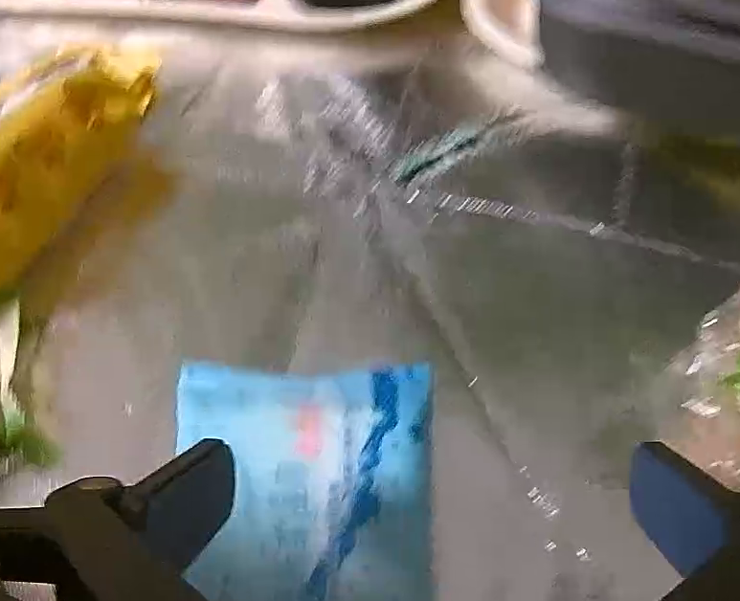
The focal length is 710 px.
[request] At what distance from the camera does the spot at pixel x=536, y=13 appear? Roughly is fine.
[reply] Roughly 25 cm
[request] In this photo, does the spot at pixel x=168, y=49 lie less than 70 cm from the point the shot was taken from?
[reply] Yes
[request] Please compute the straight-line distance between the spot at pixel x=368, y=465 and the spot at pixel x=273, y=201. Roughly is fine.
[reply] Roughly 12 cm
